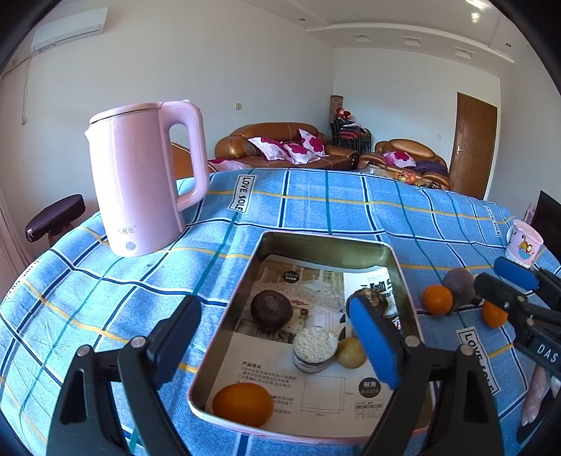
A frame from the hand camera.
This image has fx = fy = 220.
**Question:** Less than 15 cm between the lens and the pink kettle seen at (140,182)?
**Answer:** no

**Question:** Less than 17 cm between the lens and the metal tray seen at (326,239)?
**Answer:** no

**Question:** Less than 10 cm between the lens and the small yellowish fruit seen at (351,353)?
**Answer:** no

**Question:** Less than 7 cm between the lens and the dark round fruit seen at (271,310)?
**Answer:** no

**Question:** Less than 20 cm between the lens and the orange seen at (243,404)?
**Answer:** yes

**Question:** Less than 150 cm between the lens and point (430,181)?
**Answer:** no

